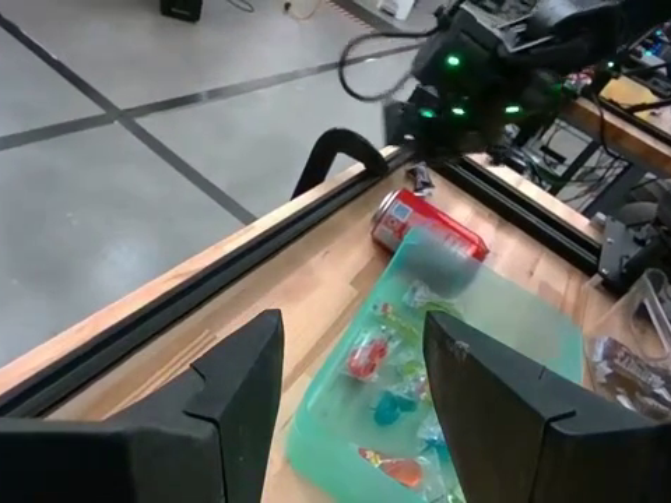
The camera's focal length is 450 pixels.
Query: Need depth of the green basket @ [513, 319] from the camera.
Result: 0.51 m.
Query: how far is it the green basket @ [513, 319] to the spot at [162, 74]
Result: 2.37 m.
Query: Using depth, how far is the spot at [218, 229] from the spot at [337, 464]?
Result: 1.46 m.
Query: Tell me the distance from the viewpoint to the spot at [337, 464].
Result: 0.31 m.
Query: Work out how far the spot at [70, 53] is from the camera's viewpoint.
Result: 2.17 m.
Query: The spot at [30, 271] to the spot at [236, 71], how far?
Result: 1.86 m.
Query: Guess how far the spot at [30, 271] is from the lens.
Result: 1.26 m.
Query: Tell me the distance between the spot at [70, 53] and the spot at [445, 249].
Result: 2.42 m.
